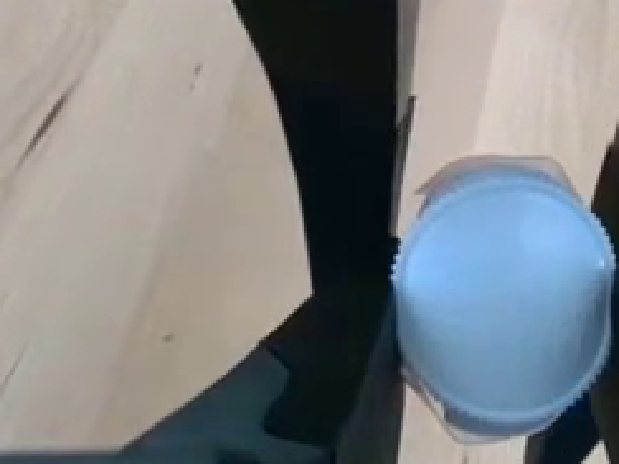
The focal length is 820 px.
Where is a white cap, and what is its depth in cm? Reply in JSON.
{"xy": [490, 295], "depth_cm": 9.0}
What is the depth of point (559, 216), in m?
0.092
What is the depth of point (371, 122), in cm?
10.4
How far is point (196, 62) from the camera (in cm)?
30.1
